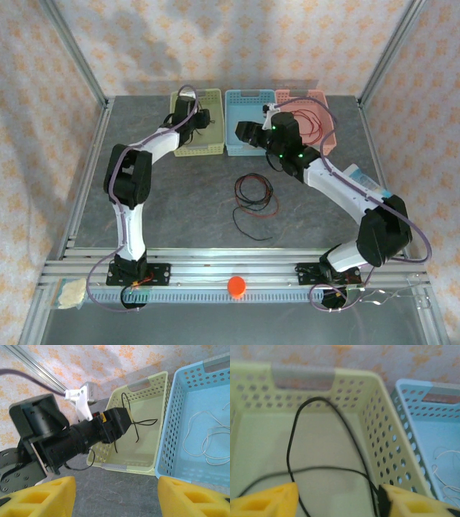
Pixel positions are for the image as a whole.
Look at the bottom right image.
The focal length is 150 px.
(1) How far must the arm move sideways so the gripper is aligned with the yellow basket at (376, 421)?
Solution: 54 millimetres to the right
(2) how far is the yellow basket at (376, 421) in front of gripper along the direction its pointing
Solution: 132 millimetres
